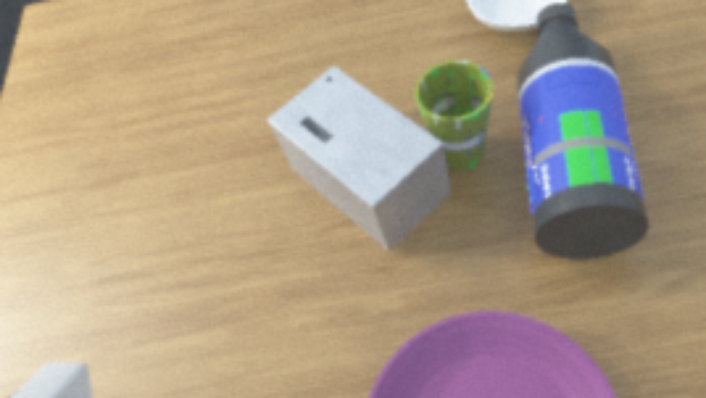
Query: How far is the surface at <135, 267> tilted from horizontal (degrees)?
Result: 0°
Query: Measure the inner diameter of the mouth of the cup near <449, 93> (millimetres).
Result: 46 mm
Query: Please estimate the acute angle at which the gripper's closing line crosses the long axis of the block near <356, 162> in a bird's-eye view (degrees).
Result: 45°
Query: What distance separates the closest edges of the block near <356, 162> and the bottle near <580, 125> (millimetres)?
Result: 52 mm
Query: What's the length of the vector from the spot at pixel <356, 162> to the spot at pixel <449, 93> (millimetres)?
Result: 87 mm
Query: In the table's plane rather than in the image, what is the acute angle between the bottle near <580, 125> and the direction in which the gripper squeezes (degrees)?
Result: 90°
